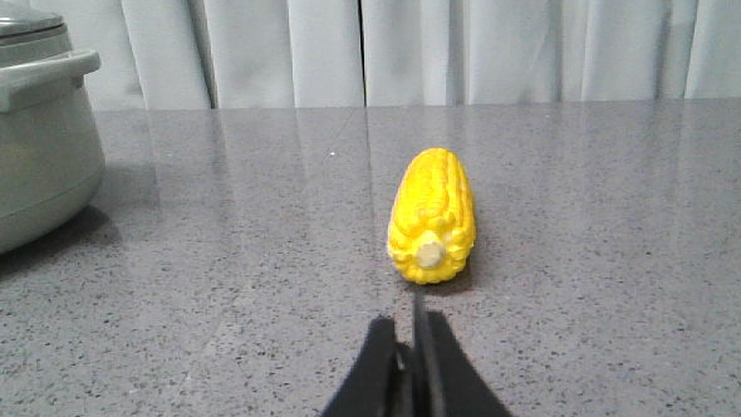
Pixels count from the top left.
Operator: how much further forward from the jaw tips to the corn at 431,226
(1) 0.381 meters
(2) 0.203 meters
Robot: (2)
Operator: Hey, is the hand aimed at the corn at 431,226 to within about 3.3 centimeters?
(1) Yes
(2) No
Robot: (2)
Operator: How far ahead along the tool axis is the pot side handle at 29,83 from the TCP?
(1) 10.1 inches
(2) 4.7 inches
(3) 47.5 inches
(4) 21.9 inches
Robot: (1)
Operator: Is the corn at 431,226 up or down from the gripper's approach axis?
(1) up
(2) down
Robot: (2)
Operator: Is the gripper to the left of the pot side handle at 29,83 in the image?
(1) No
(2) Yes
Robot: (1)
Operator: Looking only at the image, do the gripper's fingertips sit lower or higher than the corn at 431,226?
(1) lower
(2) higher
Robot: (1)
